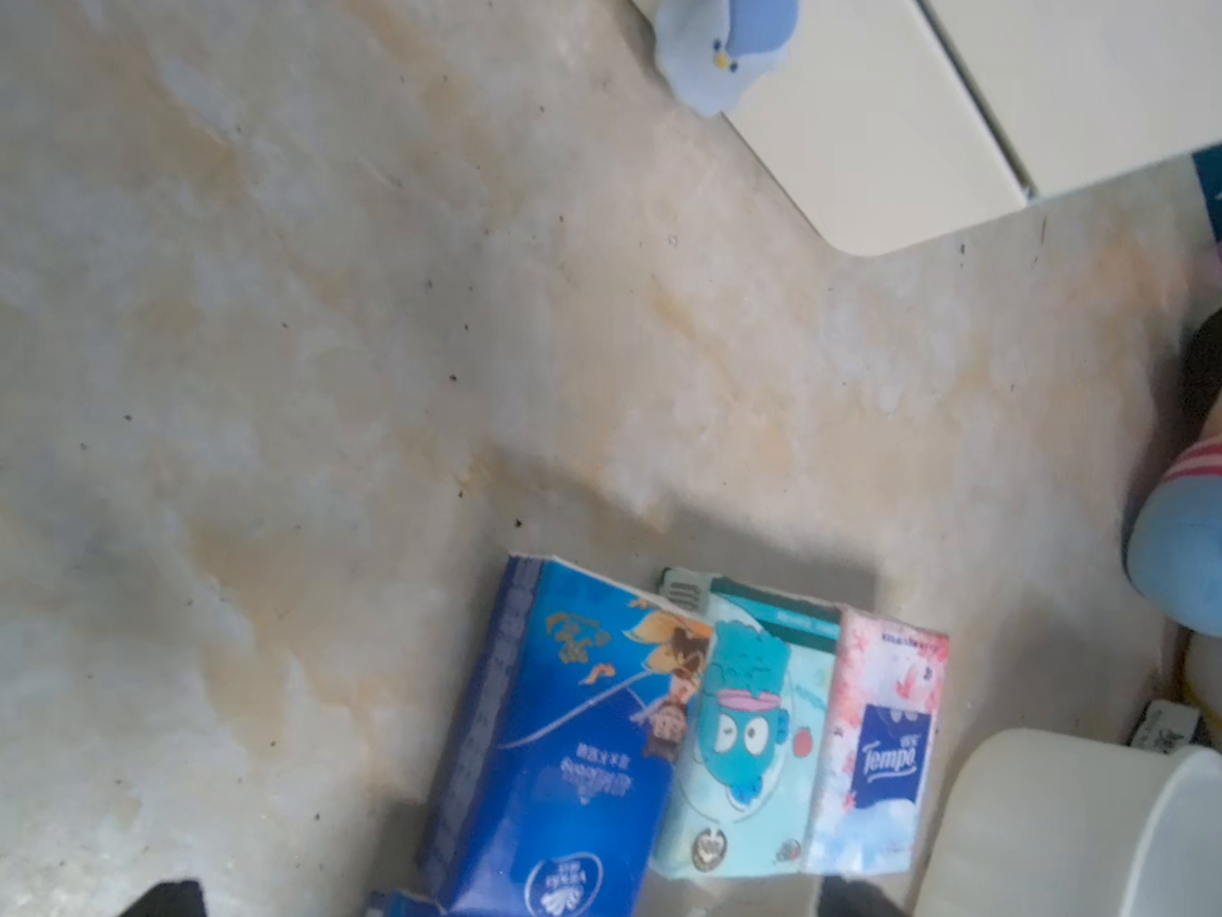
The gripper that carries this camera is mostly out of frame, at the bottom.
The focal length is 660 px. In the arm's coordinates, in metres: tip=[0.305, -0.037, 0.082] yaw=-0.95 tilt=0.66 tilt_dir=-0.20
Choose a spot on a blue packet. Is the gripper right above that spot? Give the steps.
Blue packet: pixel (589, 668)
Going straight down, the gripper lands at: (382, 761)
Gap right in the image ~ 0.037 m
Gap up in the image ~ 0.023 m
Image right, in the arm's axes = (cos(yaw), sin(yaw)) = (cos(-0.95), sin(-0.95)) = (0.582, -0.813)
Image up, in the arm's axes = (-sin(yaw), cos(yaw)) = (0.813, 0.582)
Move = gap right * image right + gap up * image up = 0.037 * (0.582, -0.813) + 0.023 * (0.813, 0.582) = (0.040, -0.017) m
New position = tip + move = (0.305, -0.037) + (0.040, -0.017) = (0.345, -0.054) m
Length of the move = sqrt(0.040**2 + (-0.017)**2) = 0.043 m
Lined up (within 0.02 m)? 0.043 >= 0.02, so no
